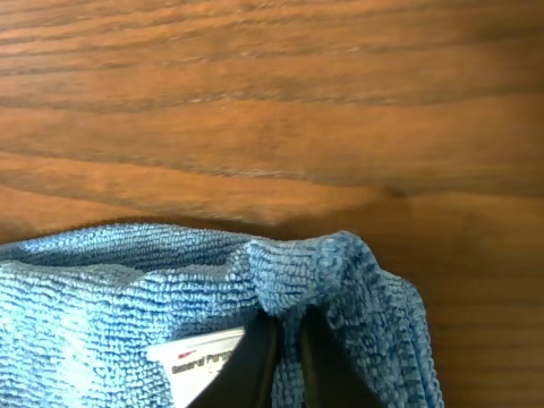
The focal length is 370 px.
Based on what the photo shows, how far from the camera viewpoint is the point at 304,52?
115 millimetres

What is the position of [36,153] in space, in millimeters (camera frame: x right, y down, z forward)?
(-87, -19, 139)

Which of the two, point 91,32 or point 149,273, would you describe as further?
point 91,32

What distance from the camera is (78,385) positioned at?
0.376 ft

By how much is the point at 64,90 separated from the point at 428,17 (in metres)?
0.130

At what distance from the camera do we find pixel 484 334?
0.088m

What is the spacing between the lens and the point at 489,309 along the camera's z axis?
0.292 feet

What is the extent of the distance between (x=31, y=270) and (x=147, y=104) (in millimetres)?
67

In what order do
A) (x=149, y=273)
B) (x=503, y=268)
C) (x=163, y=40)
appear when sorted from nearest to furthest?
(x=503, y=268)
(x=149, y=273)
(x=163, y=40)

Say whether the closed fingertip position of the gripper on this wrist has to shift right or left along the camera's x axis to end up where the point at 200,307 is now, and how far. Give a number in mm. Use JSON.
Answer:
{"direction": "left", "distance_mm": 24}

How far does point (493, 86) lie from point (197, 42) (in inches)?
3.69

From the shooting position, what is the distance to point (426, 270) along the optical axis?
0.095 meters

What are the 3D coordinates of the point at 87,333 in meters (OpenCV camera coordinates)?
(-0.056, 0.039, 0.113)

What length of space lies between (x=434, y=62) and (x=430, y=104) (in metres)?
0.013

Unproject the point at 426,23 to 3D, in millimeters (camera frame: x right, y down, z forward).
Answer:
(45, -53, 105)

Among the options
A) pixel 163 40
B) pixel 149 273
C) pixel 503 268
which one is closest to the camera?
pixel 503 268

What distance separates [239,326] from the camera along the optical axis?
0.334ft

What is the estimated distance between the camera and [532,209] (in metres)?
0.089

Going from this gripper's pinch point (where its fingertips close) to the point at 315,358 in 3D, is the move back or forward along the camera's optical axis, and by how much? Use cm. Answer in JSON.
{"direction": "back", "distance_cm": 2.4}

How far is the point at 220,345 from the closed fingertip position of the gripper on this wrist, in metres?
0.020

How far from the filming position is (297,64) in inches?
4.51

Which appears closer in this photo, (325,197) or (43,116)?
(325,197)

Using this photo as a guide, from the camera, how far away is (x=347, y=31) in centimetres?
11.2

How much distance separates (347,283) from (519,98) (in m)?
0.067

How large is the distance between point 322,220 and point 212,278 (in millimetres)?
35

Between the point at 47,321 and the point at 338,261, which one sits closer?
the point at 338,261

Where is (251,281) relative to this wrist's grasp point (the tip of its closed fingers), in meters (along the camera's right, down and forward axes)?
(-0.010, -0.013, 0.006)
